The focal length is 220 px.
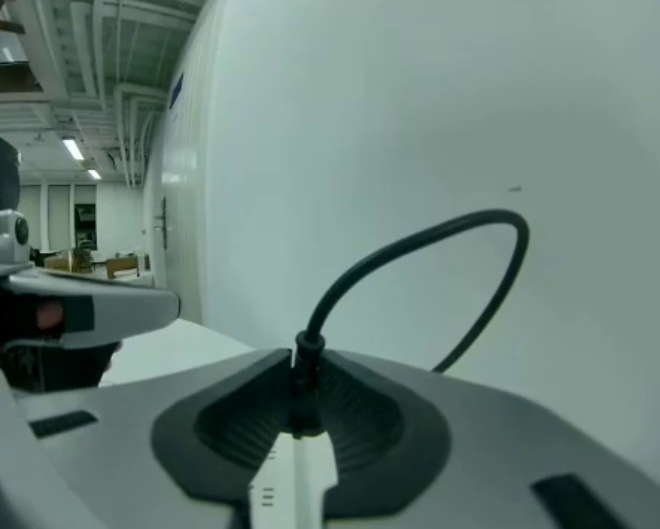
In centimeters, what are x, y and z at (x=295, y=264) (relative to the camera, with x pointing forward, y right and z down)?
(30.5, -4.7, 0.0)

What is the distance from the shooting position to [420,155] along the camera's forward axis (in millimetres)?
177

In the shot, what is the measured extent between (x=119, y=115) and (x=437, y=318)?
2401mm

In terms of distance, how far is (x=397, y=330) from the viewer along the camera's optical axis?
0.227m

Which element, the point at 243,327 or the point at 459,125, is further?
the point at 243,327

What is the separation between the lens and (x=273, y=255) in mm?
334

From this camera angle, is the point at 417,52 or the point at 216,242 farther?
the point at 216,242

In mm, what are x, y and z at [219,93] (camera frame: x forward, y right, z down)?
(406, -256, -405)

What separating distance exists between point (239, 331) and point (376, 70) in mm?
509

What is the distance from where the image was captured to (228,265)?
17.68 inches

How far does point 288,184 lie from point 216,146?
0.942 ft

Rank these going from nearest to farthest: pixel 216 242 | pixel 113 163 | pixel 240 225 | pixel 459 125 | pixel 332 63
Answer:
pixel 459 125
pixel 332 63
pixel 240 225
pixel 216 242
pixel 113 163

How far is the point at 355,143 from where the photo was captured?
0.215m

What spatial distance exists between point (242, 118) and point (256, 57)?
0.122 metres

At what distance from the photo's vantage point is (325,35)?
0.673 feet

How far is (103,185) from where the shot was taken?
1913 mm

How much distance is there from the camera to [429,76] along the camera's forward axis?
5.96 inches

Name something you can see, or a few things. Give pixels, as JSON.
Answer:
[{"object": "strip", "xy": [279, 505]}]
